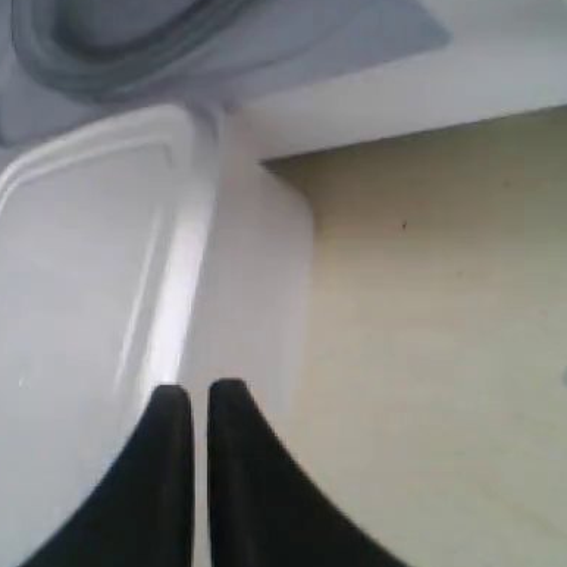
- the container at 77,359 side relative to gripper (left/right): left
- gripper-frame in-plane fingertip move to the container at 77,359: left by 3.0 cm; down by 2.6 cm
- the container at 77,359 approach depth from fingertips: 7.1 cm
